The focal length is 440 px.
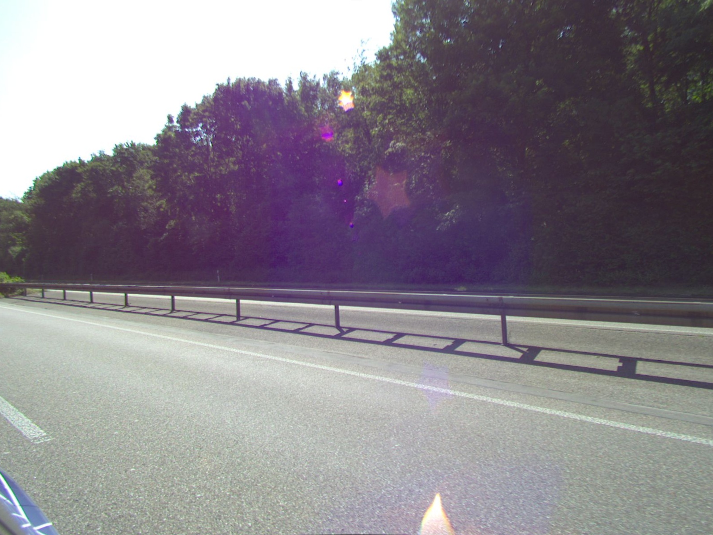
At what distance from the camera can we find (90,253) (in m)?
64.1

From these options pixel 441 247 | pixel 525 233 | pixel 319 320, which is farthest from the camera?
pixel 441 247

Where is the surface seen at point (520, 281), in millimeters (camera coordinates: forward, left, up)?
(22501, -8328, -684)

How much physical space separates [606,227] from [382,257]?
1303cm

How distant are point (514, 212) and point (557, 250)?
9.64 ft

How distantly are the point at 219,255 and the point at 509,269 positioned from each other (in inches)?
1122

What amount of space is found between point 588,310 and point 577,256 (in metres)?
16.2

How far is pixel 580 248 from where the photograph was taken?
2078cm

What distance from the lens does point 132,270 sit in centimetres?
5578

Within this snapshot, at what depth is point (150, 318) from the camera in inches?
560

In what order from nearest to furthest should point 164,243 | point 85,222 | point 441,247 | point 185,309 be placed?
point 185,309 → point 441,247 → point 164,243 → point 85,222

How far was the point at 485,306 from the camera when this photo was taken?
7497mm

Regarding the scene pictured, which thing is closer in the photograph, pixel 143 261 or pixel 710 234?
pixel 710 234

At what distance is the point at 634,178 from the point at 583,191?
98.3 inches

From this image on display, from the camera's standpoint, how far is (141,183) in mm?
52841

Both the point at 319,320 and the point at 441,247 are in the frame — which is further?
the point at 441,247

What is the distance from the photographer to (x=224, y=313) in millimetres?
14001

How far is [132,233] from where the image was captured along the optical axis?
2135 inches

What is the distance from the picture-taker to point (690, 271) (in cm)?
1823

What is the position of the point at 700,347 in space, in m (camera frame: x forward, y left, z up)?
(6.52, -5.07, -1.14)

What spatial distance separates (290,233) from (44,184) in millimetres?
56783

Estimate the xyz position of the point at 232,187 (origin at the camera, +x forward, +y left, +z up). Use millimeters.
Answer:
(47557, 13180, 8373)
